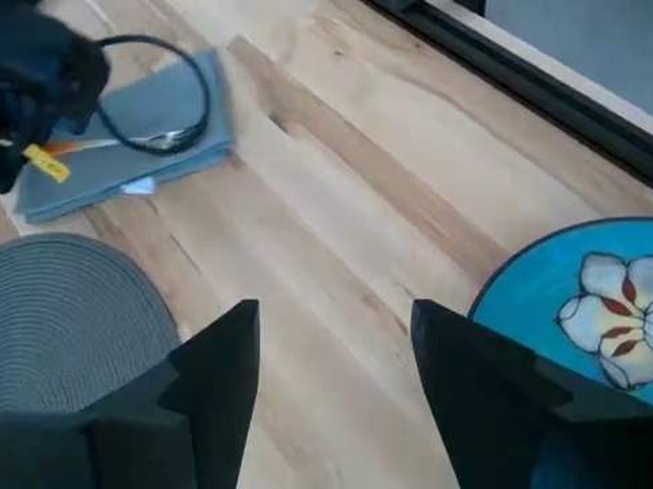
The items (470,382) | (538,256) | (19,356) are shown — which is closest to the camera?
(470,382)

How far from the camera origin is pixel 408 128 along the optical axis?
1.203ft

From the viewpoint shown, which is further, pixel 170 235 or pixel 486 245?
pixel 170 235

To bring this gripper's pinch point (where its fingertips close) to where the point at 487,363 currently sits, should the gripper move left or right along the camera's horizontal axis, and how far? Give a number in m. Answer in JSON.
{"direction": "right", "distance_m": 0.023}

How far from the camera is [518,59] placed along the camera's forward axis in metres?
0.34

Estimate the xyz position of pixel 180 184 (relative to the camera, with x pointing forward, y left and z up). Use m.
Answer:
(0.405, 0.137, 0.057)

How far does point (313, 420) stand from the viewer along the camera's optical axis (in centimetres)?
31.8

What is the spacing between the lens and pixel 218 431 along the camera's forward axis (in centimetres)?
6.8

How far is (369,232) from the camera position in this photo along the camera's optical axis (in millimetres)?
349

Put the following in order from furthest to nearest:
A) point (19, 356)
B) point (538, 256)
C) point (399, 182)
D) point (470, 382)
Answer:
point (19, 356) → point (399, 182) → point (538, 256) → point (470, 382)

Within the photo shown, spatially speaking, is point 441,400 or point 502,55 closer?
point 441,400

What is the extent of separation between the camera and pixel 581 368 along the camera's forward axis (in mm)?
283

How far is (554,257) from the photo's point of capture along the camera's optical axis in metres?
0.29

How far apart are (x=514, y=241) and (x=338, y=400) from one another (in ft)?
0.56

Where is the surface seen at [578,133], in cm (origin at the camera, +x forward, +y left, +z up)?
(32.9, -18.1, 8.0)

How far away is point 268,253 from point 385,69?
0.19 meters

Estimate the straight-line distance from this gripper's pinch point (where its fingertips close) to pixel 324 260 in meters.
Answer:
0.24

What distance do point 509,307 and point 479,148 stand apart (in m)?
0.13

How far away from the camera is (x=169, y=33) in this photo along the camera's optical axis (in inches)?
18.34

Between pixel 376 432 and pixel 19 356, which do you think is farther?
pixel 19 356

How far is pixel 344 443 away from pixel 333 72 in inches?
12.14

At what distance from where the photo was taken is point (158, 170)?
16.06 inches

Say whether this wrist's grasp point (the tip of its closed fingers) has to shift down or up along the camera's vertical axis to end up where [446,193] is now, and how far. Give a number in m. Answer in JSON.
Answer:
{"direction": "up", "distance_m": 0.058}

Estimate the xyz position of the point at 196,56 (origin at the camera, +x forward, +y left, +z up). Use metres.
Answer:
(0.442, 0.133, 0.193)

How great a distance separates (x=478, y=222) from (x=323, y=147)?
14.1cm

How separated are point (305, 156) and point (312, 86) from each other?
0.233 feet

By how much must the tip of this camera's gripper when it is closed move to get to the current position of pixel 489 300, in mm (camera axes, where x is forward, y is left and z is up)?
(183, -101, -18)
